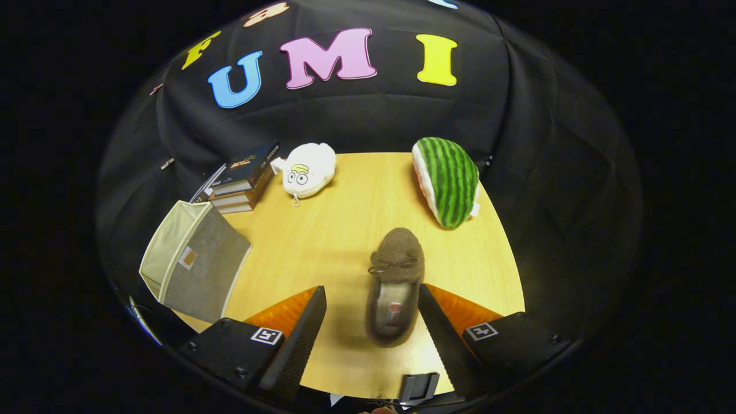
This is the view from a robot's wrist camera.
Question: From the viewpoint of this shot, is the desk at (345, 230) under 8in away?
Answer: no

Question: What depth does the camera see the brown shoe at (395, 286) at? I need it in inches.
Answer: 10

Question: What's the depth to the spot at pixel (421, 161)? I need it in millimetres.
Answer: 420

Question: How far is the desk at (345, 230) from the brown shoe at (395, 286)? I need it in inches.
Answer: 9

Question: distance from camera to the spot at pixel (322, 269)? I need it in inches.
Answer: 14

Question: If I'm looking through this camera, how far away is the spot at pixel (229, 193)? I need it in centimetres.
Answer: 44

